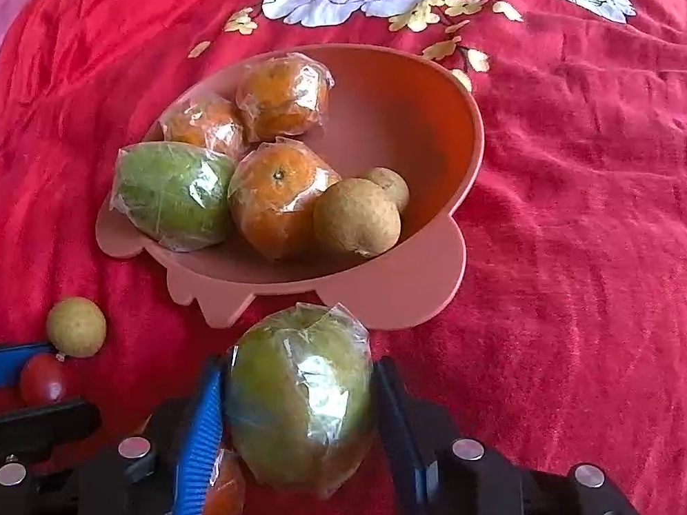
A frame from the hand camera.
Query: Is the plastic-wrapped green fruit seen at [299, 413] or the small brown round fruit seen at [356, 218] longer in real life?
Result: plastic-wrapped green fruit
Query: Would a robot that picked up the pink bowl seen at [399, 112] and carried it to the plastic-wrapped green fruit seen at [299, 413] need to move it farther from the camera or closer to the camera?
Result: closer
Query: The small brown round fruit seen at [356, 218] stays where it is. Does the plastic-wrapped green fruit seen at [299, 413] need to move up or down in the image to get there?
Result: up
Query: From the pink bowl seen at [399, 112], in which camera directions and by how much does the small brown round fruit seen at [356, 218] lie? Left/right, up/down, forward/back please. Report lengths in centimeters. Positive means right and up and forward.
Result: [-2.7, -5.3, -5.1]
